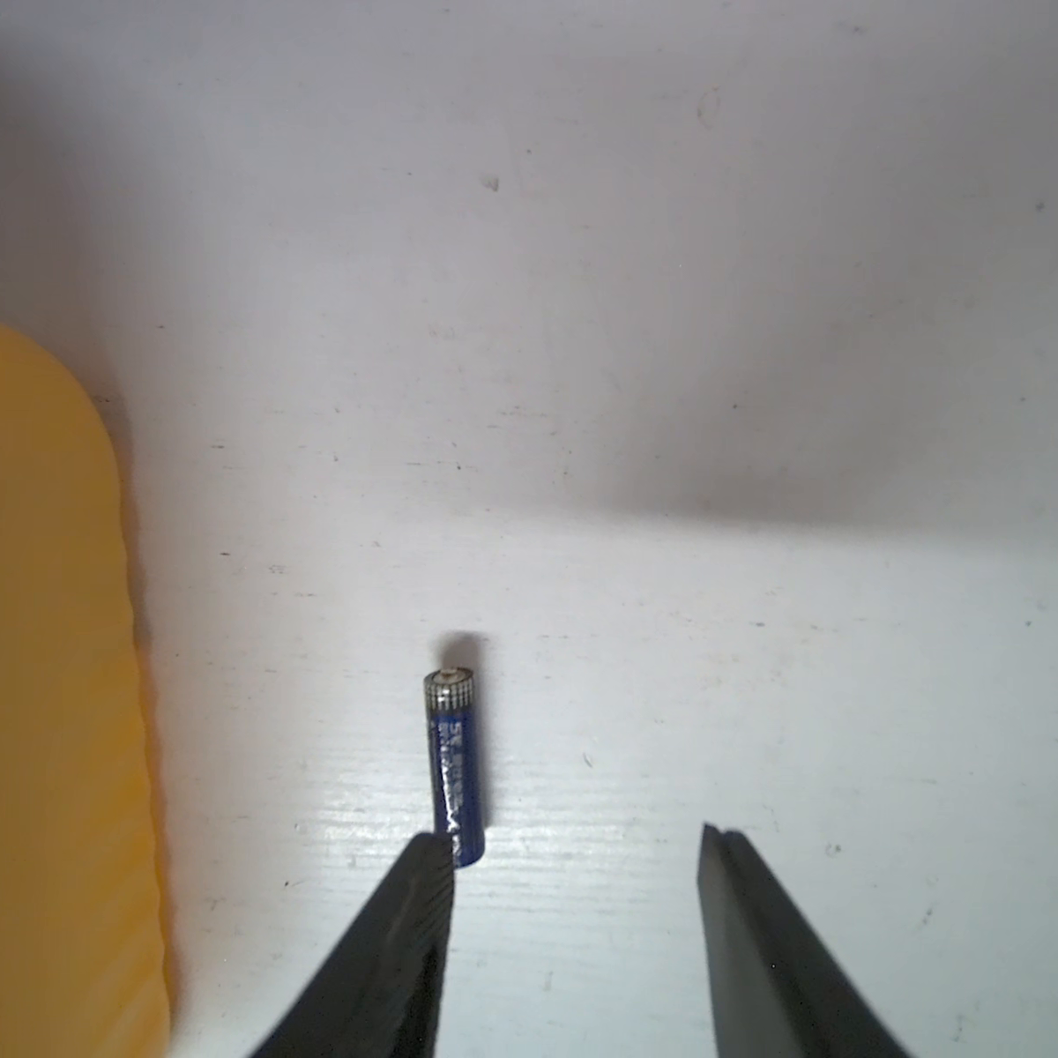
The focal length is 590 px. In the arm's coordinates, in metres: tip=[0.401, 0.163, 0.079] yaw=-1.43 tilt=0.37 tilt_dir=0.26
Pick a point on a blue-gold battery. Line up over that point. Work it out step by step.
Blue-gold battery: at (449, 689)
Going straight down, the gripper lands at: (582, 703)
Gap right in the picture: about -0.034 m
Gap up in the picture: about 0.007 m
Picture right, in the arm's axes = (cos(yaw), sin(yaw)) = (cos(-1.43), sin(-1.43)) = (0.140, -0.990)
Picture up, in the arm's axes = (-sin(yaw), cos(yaw)) = (0.990, 0.140)
Move = gap right * picture right + gap up * picture up = -0.034 * (0.140, -0.990) + 0.007 * (0.990, 0.140) = (0.002, 0.035) m
Target = tip + move = (0.401, 0.163) + (0.002, 0.035) = (0.403, 0.198) m
Distance to move = sqrt(0.002^2 + 0.035^2) = 0.035 m
Lined up to begin with (within 0.02 m)? 0.035 >= 0.02, so no
